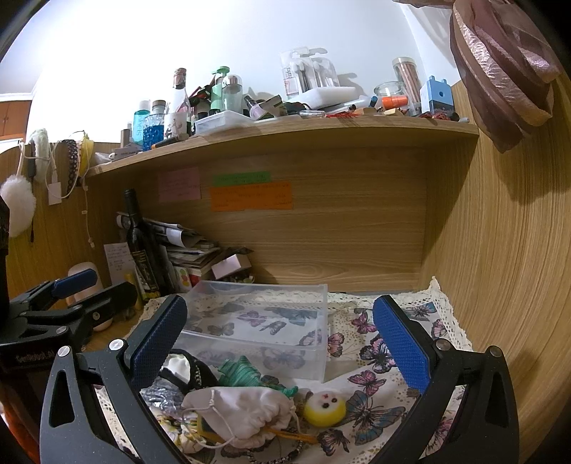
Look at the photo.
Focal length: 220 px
Check whether the distance from the camera to point (x=213, y=406) is below 4 inches. Yes or no?
no
distance point (x=349, y=236) and point (x=213, y=406)
Round it.
approximately 17 inches
In the actual world, point (x=229, y=119) is how far from point (x=459, y=232)? Round it.
approximately 16 inches
Tell me which of point (x=458, y=324) and point (x=241, y=400) sits nearer to the lens.
point (x=241, y=400)
